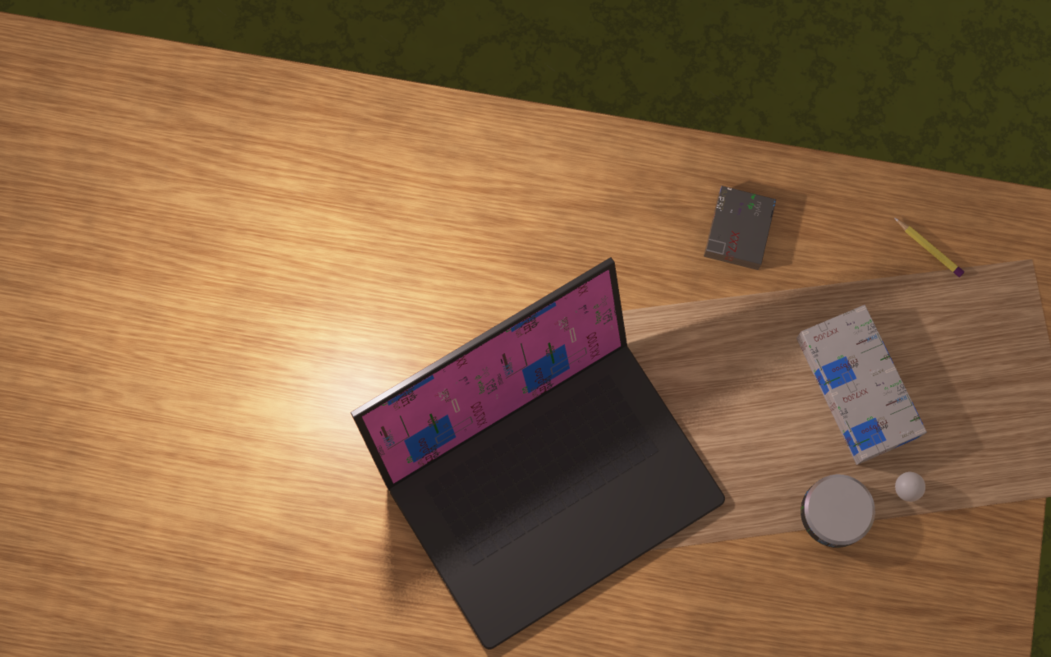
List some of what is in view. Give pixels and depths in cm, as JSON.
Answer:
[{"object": "ball", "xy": [910, 486], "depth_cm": 217.4}, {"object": "can", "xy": [837, 511], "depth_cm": 216.5}]

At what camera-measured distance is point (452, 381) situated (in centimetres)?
205.3

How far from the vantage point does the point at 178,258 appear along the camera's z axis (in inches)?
88.58

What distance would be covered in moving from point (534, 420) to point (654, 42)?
40.42 inches

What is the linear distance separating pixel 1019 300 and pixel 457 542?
0.763 m

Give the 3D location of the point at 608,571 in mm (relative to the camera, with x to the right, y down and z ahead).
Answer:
(99, 289, 2162)

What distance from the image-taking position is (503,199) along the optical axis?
7.485 ft

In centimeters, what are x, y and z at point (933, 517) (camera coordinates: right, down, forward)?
(49.6, 23.0, 220.3)

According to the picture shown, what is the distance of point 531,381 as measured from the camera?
7.091 ft

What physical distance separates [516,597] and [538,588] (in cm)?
2.8

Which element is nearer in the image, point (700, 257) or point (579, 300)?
point (579, 300)

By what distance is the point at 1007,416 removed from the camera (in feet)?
7.331

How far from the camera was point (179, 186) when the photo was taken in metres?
2.272

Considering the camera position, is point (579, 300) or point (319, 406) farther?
point (319, 406)

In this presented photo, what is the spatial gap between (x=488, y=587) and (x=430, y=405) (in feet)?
0.801

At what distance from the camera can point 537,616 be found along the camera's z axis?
7.044 feet

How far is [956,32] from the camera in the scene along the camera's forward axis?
3040mm
